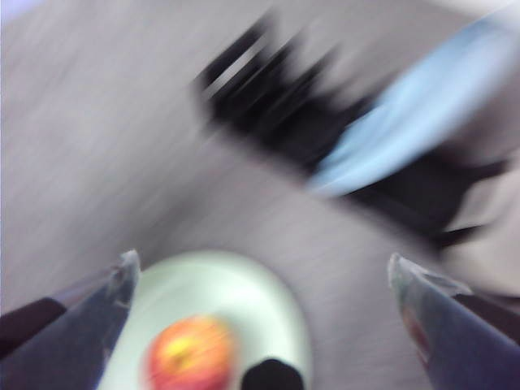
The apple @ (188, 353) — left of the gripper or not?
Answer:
yep
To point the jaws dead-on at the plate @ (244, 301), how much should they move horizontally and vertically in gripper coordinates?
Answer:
0.8 inches to the left / 6.0 inches down
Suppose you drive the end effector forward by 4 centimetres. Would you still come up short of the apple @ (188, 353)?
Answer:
yep
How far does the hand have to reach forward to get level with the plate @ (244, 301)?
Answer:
approx. 7.0 inches
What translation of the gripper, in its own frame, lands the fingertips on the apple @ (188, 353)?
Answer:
2.2 inches to the left / 5.3 inches down / 3.7 inches forward
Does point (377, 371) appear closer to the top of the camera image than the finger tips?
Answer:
nope
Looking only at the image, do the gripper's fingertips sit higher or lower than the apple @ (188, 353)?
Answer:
higher
